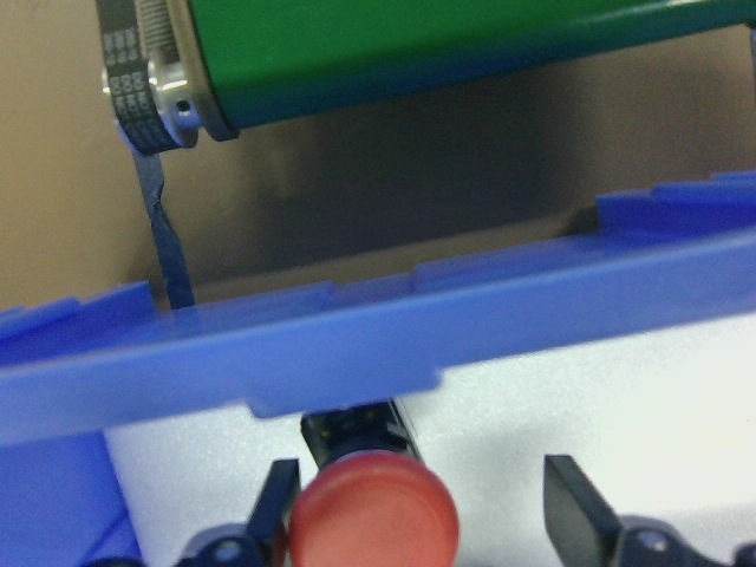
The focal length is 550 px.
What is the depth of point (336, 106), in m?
0.152
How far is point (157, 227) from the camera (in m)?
0.219
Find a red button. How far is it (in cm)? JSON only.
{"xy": [376, 510], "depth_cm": 12.5}
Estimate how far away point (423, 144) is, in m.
0.212
